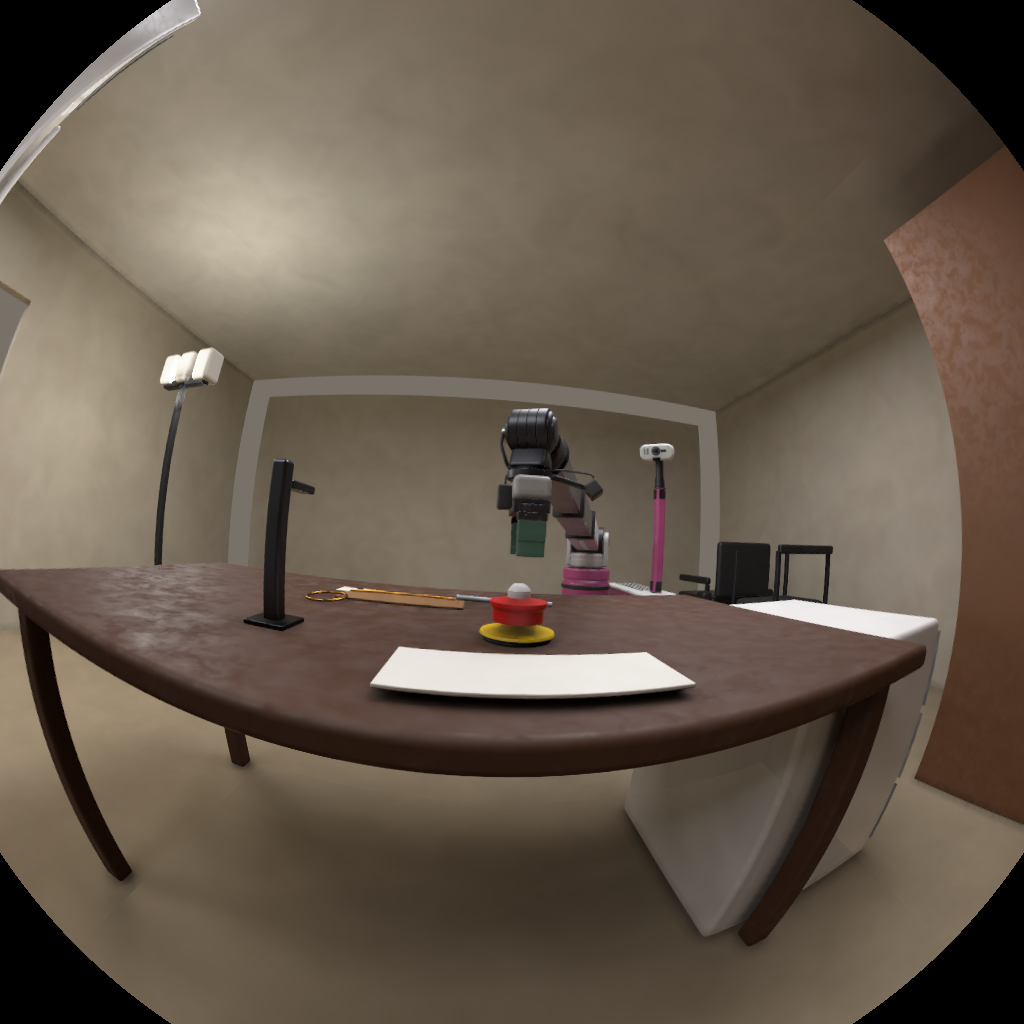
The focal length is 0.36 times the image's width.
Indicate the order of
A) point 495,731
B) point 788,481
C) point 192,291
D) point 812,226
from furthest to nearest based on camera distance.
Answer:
point 788,481
point 192,291
point 812,226
point 495,731

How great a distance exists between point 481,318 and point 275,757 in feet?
10.376

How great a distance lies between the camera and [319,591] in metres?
0.721

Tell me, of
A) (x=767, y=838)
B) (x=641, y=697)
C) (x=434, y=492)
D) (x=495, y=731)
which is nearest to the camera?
(x=495, y=731)

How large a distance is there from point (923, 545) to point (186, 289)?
19.131 feet

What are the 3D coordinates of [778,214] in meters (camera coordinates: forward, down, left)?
(1.185, -1.640, -1.469)

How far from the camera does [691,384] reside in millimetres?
3587

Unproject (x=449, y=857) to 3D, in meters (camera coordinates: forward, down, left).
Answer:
(0.685, 0.937, 0.169)

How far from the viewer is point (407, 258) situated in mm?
2007

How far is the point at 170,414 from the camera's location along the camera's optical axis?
7.825 ft

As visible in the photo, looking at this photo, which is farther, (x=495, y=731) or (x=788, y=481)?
(x=788, y=481)

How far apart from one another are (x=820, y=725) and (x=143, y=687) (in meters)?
0.893

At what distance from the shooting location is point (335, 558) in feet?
13.995

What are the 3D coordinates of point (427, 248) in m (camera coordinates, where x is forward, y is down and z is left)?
(1.921, -1.691, 0.542)

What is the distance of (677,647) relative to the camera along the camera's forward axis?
1.583 ft

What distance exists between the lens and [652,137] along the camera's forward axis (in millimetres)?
977

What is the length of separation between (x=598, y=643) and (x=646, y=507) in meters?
4.448

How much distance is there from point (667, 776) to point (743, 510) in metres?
3.715

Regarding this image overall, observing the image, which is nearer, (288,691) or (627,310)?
(288,691)

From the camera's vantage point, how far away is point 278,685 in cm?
25.8

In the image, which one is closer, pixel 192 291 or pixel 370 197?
pixel 370 197

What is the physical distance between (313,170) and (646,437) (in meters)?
4.652

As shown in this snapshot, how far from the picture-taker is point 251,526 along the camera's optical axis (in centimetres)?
418.7
